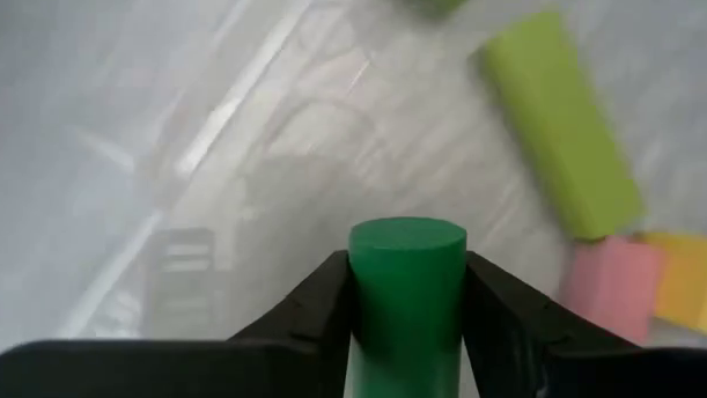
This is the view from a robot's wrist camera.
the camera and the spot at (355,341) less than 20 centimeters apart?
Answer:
Yes
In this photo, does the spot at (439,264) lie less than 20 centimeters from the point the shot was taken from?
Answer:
Yes
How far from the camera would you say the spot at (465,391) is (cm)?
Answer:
13.2 centimeters
